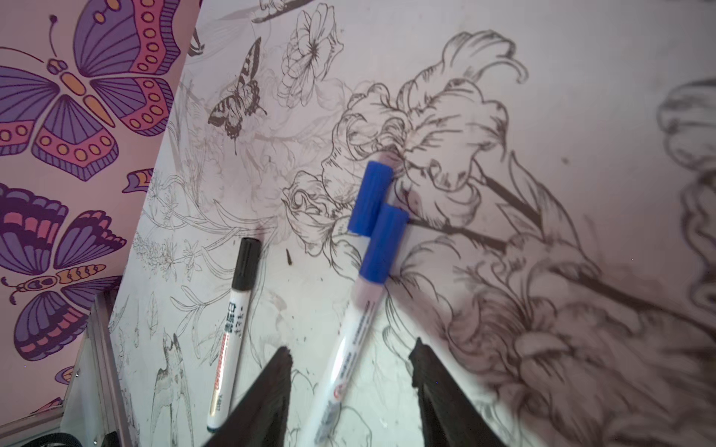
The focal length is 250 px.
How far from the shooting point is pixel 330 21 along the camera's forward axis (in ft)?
0.527

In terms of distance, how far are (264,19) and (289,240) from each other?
17.0cm

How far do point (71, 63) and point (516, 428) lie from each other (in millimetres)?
481

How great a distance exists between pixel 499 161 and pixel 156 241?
35.7 centimetres

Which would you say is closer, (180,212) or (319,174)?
(319,174)

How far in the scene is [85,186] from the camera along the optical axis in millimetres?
348

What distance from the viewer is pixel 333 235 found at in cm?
14.7

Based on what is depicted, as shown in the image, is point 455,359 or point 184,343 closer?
point 455,359

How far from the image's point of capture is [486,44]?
107mm

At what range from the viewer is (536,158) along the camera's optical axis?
0.094 metres

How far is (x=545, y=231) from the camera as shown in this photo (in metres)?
0.091

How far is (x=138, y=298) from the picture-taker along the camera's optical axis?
323 mm

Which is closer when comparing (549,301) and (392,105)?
(549,301)

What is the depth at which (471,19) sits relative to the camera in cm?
11.1

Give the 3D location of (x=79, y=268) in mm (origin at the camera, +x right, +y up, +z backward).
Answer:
(-430, -76, -398)

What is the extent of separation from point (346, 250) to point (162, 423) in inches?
11.36

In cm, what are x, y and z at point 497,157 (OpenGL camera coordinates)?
(5.9, 2.3, -10.2)

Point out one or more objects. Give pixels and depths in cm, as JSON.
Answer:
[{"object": "loose blue cap", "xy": [372, 197], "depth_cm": 12.1}, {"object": "capped blue pen", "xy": [361, 310], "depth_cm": 11.8}]
